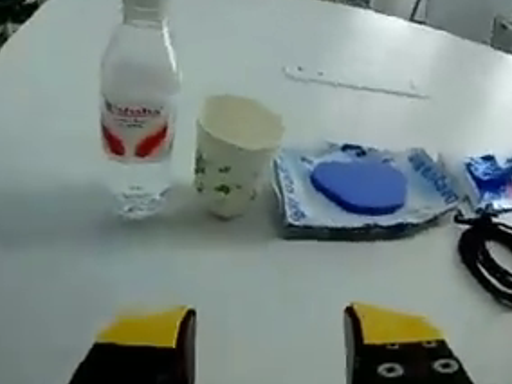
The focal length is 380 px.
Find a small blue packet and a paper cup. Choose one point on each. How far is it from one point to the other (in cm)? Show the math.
Small blue packet: at (494, 179), depth ≈ 43.5 cm
Paper cup: at (235, 152), depth ≈ 26.3 cm
Gap across the image ≈ 31.9 cm
Depth gap = 43.5 − 26.3 = 17.2 cm
Total distance = √(gap across the image² + depth gap²) = √(31.9² + 17.2²) = 36.2 cm
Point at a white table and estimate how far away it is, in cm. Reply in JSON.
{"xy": [278, 327], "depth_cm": 23.8}
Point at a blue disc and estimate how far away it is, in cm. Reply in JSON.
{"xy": [357, 186], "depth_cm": 36.7}
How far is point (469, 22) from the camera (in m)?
1.76
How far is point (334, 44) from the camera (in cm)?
76.8
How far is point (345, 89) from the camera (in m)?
0.59
